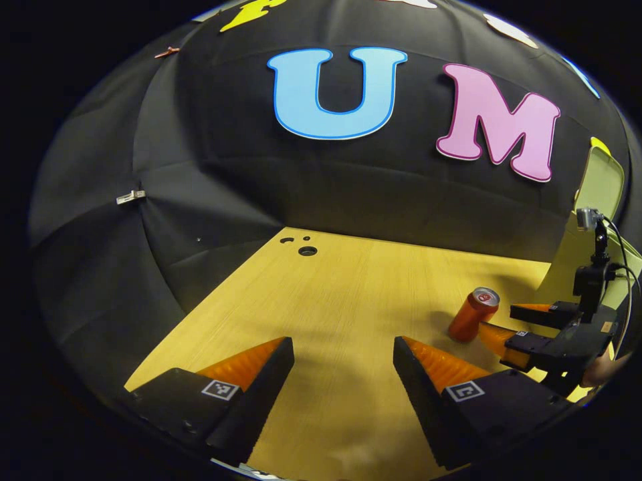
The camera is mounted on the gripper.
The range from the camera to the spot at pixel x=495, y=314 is 341 millimeters.
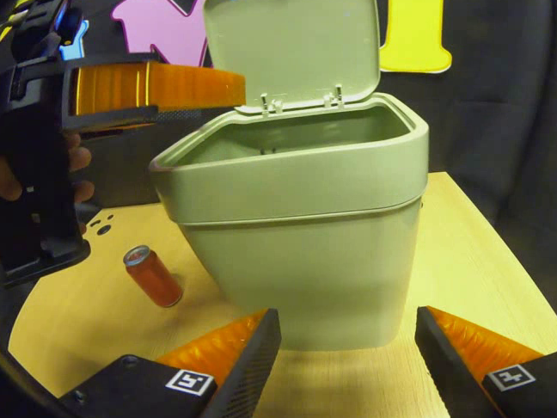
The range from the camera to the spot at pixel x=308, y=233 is 178 millimeters.
